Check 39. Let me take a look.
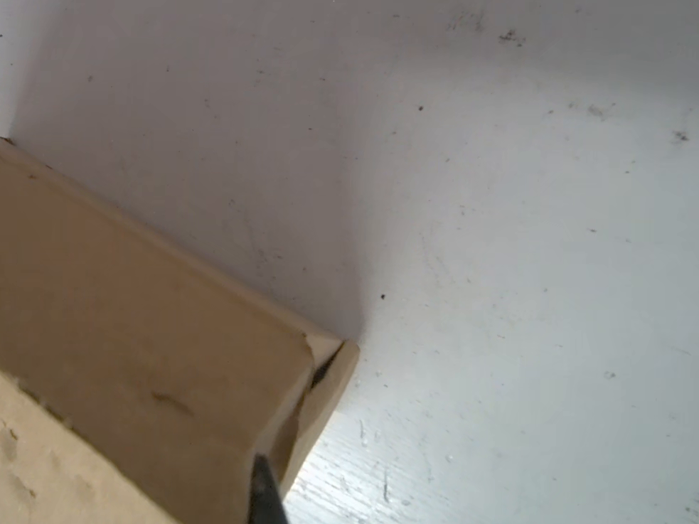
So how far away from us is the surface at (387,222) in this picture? Around 27.2 cm.
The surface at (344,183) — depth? Around 27.3 cm.
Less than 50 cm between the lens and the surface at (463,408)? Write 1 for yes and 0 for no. 1
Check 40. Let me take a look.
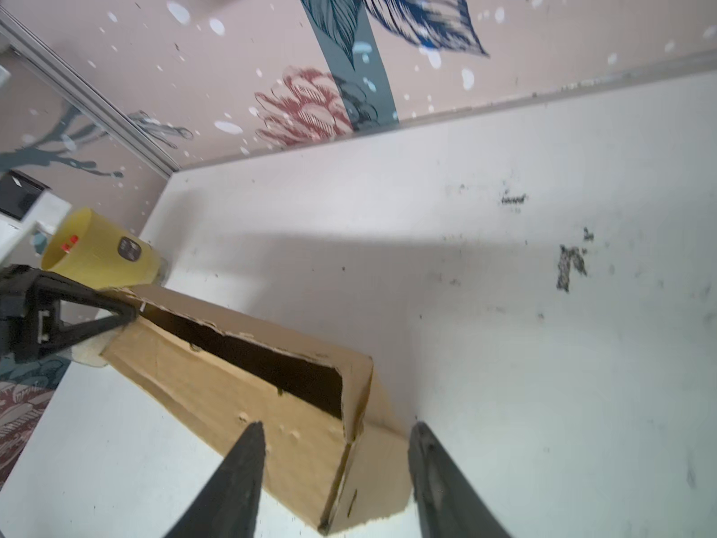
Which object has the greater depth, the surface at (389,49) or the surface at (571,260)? The surface at (389,49).
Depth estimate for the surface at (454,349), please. Around 32.0 cm.
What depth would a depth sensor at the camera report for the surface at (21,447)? Around 55.8 cm.
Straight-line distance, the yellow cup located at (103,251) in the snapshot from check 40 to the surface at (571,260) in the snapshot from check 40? Around 64.1 cm.
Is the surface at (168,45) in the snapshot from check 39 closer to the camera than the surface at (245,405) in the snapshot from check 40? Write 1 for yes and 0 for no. 0
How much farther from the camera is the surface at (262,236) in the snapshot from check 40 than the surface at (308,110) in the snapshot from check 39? 23.6 cm.
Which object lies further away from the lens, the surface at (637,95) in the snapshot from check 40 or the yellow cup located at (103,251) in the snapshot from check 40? The yellow cup located at (103,251) in the snapshot from check 40.
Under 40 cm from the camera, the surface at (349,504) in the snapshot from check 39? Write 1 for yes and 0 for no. 1
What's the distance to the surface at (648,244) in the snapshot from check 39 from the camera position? Around 25.8 cm.
